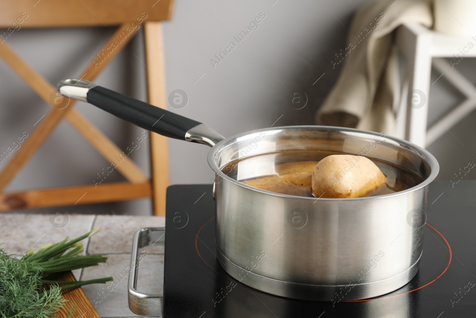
Looking at the black saucepan handle at pixel (139,113), how wide is it, in mm?
20 millimeters, roughly.
Tell me the distance between the black saucepan handle at pixel (139,113) and the unpeeled potato at pixel (346,177). I need it in mm.
It comes to 199 millimeters.
